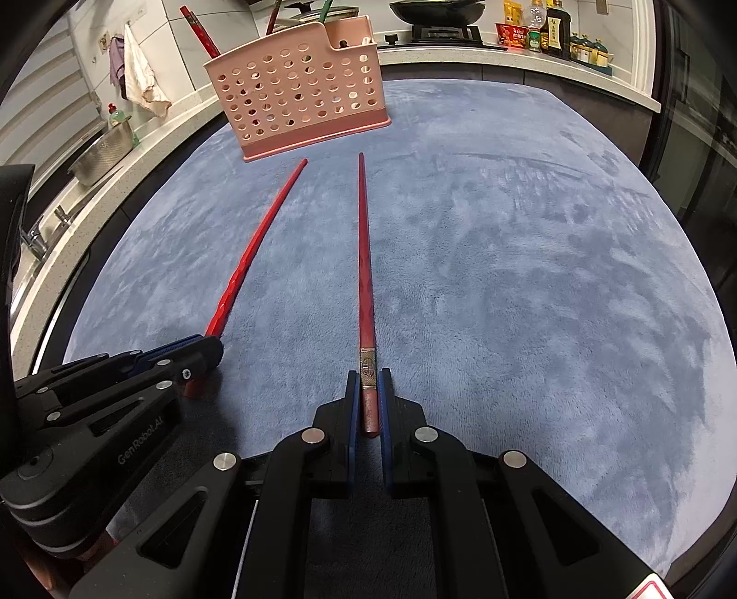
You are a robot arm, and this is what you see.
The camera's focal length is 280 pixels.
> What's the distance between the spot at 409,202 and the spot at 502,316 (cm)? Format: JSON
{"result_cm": 10.8}
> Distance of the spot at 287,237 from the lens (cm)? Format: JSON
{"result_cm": 19.6}
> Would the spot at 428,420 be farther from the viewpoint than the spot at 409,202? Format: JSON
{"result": false}
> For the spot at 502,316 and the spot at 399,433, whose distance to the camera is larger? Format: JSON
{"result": "spot at 502,316"}
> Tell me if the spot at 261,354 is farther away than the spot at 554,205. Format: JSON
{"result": false}
